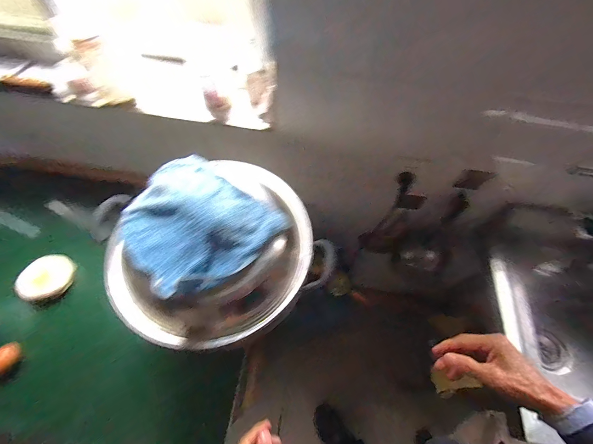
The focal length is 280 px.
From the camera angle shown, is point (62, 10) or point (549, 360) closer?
point (62, 10)

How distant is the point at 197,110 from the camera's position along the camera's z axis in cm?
67.1

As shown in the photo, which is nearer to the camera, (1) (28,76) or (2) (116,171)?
(1) (28,76)

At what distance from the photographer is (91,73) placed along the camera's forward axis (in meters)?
0.607

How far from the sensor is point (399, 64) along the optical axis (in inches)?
35.00

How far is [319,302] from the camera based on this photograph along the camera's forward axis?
130.5 cm

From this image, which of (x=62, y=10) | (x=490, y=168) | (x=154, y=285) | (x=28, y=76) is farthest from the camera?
(x=490, y=168)

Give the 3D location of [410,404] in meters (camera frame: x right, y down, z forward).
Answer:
(0.478, 0.767, 1.186)

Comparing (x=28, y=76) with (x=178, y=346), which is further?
(x=28, y=76)

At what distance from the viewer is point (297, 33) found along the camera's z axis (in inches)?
33.90

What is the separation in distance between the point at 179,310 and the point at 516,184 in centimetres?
89.4

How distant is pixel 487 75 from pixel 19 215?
158.4 cm

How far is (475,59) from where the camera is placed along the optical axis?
75.4 cm

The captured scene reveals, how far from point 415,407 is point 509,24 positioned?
1336 millimetres

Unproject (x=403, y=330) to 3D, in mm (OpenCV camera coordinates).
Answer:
(480, 487, 1270)

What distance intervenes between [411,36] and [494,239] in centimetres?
65.9

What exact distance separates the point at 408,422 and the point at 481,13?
1410mm

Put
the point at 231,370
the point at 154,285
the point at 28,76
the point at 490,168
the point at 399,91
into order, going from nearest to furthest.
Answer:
the point at 154,285
the point at 28,76
the point at 490,168
the point at 399,91
the point at 231,370

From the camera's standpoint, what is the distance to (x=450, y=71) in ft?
2.679

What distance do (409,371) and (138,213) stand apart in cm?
126.2

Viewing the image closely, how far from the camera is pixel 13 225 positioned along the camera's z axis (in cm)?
96.7

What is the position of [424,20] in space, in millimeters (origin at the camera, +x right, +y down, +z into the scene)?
(348, -548, 772)

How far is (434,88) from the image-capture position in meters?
0.870
